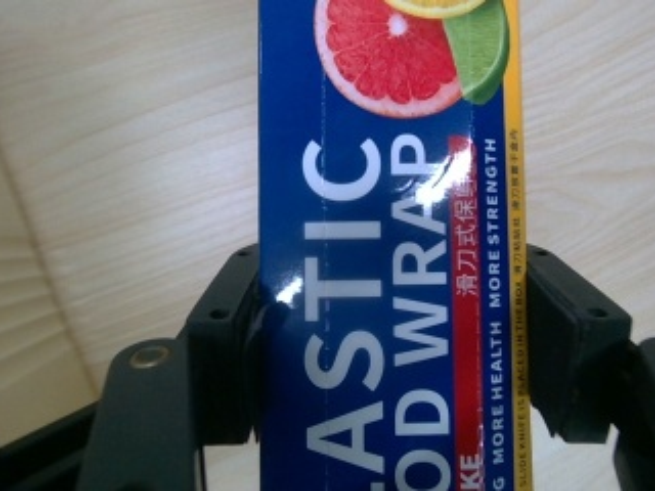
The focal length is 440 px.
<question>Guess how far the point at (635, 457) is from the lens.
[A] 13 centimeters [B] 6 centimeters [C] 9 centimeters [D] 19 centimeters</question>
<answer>B</answer>
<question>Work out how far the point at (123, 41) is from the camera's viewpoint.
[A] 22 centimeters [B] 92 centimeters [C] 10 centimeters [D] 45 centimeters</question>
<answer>A</answer>
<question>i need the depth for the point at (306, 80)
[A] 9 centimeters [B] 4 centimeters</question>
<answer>A</answer>
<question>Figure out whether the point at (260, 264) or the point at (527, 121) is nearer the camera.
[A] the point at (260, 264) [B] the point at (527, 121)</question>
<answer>A</answer>
